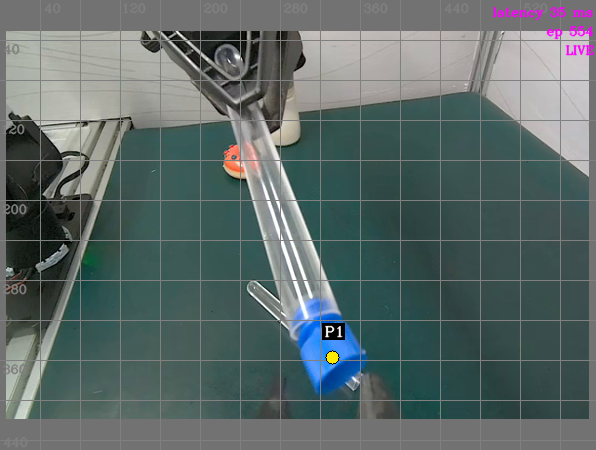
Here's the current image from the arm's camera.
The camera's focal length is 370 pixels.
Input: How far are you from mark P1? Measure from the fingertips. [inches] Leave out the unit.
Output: 0.4
